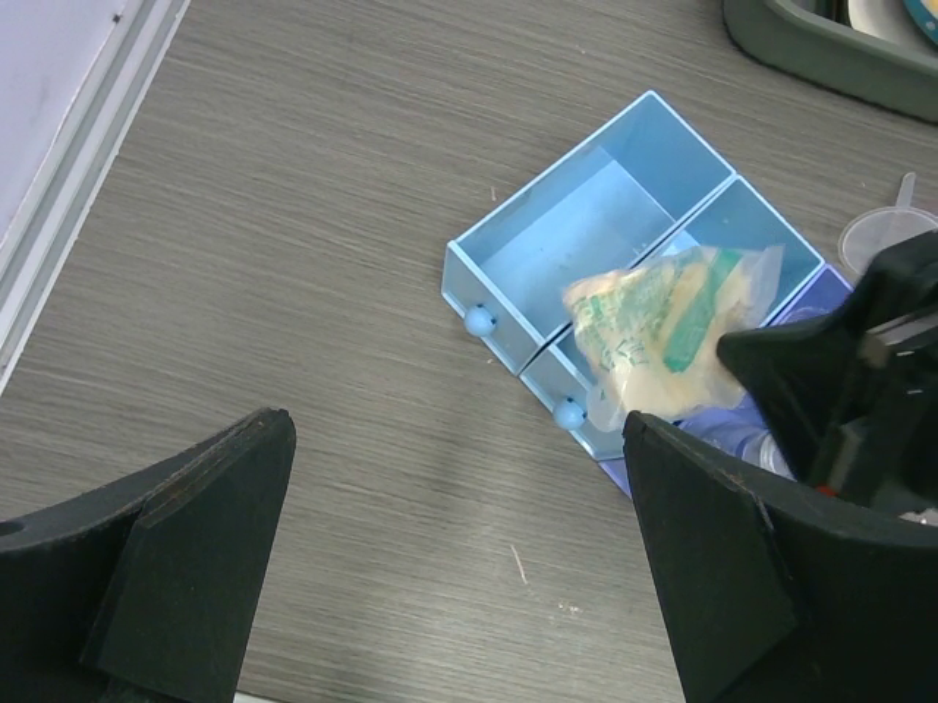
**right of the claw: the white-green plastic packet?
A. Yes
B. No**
A. Yes

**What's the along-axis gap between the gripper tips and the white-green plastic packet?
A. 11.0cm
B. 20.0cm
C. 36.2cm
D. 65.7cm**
A. 11.0cm

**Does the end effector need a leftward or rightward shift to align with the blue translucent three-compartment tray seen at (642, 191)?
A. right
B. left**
A. right

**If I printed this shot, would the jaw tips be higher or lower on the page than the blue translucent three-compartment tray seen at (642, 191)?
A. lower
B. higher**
A. lower

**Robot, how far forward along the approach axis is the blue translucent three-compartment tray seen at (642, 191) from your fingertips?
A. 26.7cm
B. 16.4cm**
A. 26.7cm

